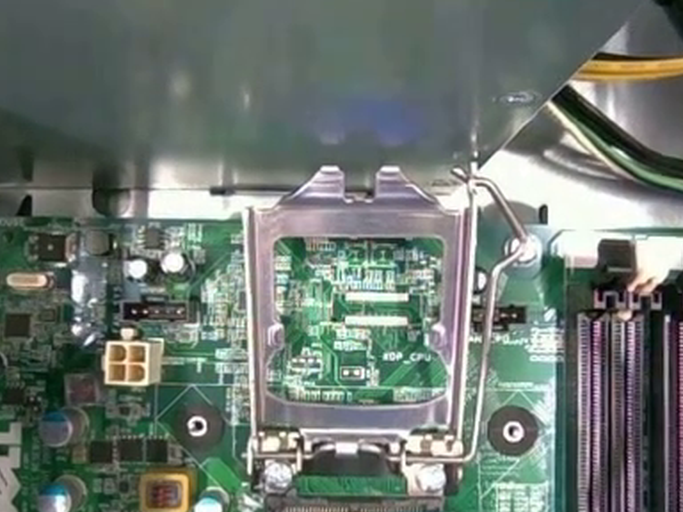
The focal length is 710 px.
What's the range from the camera to the green motherboard near (20, 402)? Round it.
about 16 cm
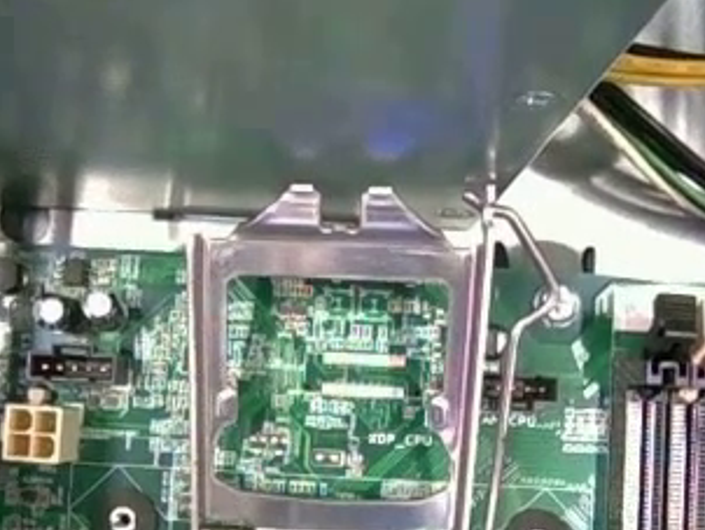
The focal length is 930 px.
What's the range from the camera to the spot at (173, 89)? Round it.
about 11 cm
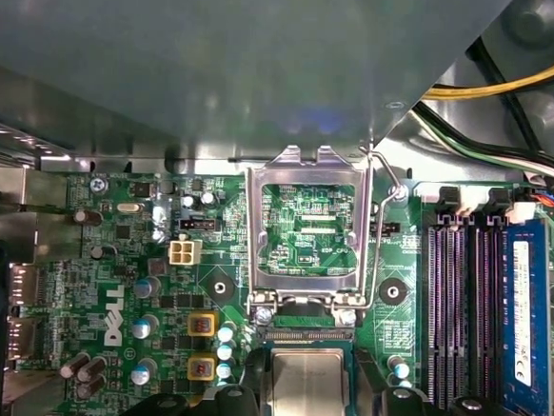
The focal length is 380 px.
What's the range from the camera to the green motherboard near (125, 269)? Round it.
about 17 cm
